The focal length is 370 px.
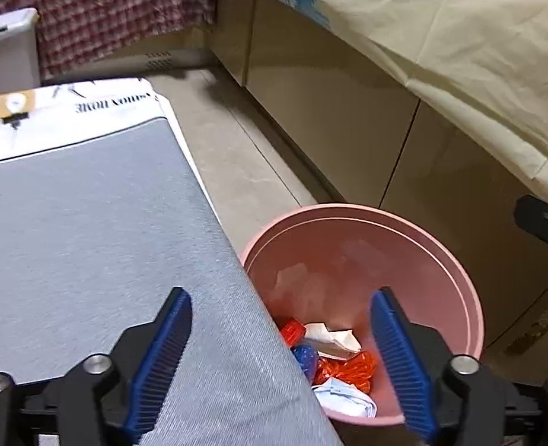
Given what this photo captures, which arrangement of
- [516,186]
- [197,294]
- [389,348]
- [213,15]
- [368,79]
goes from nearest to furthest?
[389,348]
[197,294]
[516,186]
[368,79]
[213,15]

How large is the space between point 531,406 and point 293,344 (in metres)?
0.42

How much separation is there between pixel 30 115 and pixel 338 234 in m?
0.43

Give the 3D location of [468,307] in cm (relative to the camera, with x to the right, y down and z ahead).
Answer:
(20.3, 9.1, 33.8)

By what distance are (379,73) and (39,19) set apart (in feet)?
3.48

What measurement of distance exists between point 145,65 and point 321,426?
1.33 metres

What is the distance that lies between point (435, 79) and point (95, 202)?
388 mm

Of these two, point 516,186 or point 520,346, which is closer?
point 516,186

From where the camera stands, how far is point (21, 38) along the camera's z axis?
2.369 ft

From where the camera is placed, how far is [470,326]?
0.32 meters

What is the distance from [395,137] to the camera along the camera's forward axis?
0.53 metres

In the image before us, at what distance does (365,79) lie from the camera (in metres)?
0.56

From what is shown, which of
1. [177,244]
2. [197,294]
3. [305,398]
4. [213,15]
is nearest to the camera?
[305,398]

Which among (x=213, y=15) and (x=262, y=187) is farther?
(x=213, y=15)

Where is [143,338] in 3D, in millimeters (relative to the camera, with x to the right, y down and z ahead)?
(-34, 30, 87)

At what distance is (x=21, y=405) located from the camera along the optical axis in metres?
0.06

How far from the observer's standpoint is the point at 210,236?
0.971 ft

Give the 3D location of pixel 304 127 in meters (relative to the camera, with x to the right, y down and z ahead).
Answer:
(0.066, -0.207, 0.777)

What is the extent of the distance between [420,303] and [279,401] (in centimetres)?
27.2

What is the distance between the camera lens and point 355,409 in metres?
0.40

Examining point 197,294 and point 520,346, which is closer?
point 197,294

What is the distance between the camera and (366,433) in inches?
18.84

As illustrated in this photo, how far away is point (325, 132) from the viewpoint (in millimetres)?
707
